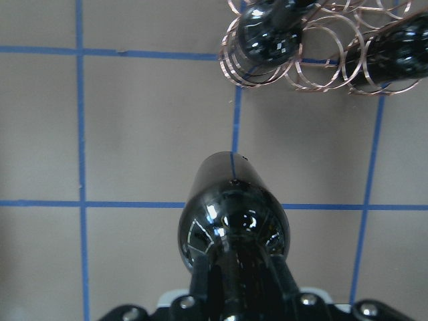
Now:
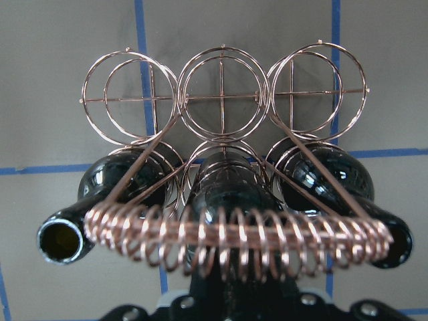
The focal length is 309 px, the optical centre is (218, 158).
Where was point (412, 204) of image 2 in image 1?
out of view
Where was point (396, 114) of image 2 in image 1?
out of view
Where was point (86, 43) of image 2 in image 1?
out of view
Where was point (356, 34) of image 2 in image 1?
out of view
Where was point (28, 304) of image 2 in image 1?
[104, 186]
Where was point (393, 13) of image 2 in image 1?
out of view
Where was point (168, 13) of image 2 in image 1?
out of view
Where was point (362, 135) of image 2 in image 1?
hidden
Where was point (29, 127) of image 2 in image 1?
[133, 14]
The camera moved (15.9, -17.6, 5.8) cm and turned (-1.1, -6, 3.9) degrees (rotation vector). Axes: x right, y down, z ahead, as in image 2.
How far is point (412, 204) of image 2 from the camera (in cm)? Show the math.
Same point in image 1: out of view, so can't triangulate
Depth by eye ≈ 42.0 cm
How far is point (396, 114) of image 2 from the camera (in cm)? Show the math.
Same point in image 1: out of view, so can't triangulate
Depth by eye ≈ 39.7 cm
